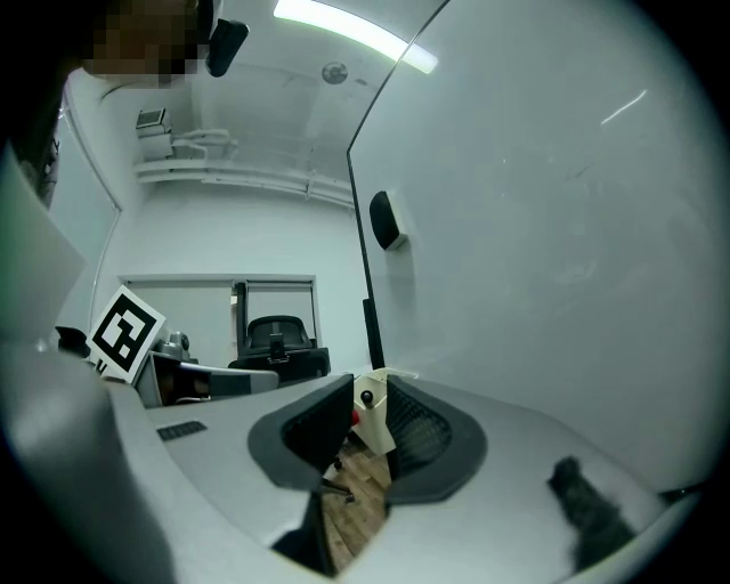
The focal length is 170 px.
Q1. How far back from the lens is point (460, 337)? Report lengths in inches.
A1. 7.9 in.

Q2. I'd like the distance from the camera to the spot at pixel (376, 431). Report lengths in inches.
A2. 8.1 in.

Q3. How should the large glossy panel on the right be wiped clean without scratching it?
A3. Gently, with a soft cloth

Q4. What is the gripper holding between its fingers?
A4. Nothing that can be clearly seen

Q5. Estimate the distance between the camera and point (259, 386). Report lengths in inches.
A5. Point (259, 386) sits about 5.8 in away.

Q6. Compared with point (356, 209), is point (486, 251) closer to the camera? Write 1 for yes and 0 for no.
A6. 1

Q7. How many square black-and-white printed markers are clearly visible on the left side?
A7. There is one square black-and-white marker.

